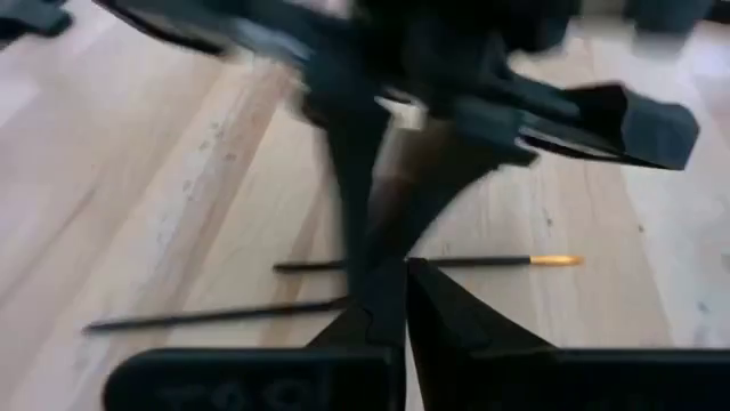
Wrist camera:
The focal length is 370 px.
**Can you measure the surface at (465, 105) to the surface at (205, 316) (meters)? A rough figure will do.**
I'd say 0.13m.

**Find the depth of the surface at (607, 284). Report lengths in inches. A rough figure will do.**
I'd estimate 8in.

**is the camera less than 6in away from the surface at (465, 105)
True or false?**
true

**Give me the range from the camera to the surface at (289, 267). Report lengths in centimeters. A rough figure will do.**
Around 18cm.

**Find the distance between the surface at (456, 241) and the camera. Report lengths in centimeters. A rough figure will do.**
About 20cm from the camera.

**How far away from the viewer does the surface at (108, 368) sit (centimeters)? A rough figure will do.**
I'd say 14cm.

